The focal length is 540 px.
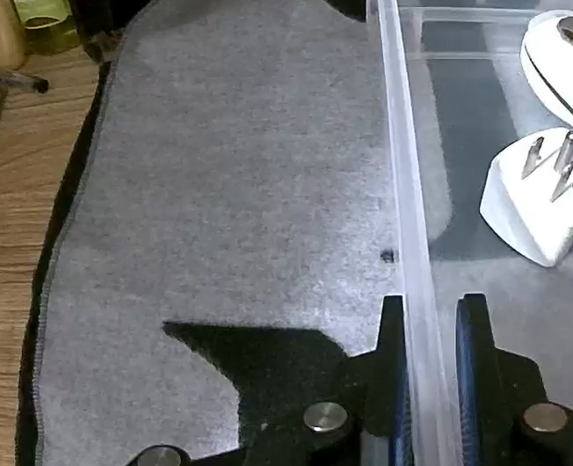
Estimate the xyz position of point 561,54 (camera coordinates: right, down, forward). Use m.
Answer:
(0.105, -0.070, 0.183)

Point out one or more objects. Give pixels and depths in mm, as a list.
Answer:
- white plug adapter [547,194]: 157 mm
- grey mat [226,187]: 214 mm

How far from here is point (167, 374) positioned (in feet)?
0.576

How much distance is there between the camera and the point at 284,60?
0.248m

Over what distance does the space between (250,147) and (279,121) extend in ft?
0.058

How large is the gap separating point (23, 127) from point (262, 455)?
0.255 meters

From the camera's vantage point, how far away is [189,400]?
0.557 ft

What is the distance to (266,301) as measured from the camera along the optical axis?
185 mm

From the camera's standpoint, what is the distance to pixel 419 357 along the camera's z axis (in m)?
0.096

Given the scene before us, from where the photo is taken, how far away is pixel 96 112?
0.250m

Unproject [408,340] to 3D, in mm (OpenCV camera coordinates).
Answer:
(22, 20, 98)

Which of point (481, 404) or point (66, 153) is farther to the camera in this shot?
point (66, 153)

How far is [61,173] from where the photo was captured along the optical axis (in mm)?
245

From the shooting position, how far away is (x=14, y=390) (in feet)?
0.617

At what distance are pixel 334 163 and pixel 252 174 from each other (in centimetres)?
3.3

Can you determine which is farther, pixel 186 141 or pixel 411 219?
pixel 186 141

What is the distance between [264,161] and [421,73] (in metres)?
0.085

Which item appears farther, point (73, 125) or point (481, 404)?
point (73, 125)
